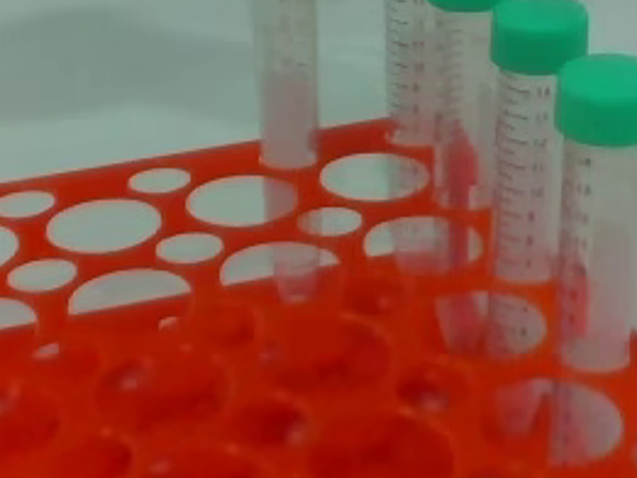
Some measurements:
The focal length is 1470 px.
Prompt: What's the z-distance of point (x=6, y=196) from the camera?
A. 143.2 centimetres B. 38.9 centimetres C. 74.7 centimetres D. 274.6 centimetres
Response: B

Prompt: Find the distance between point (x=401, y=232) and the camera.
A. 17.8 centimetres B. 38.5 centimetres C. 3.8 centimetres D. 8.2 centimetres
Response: B

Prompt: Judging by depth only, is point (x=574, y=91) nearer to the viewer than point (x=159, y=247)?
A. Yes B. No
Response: A

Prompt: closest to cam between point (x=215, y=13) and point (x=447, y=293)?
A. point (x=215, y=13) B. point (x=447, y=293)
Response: B

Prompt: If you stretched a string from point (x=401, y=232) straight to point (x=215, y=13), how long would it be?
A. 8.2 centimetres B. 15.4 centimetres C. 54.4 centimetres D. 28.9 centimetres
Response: D

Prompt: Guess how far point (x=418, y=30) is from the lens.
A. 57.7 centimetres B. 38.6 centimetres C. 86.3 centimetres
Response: B

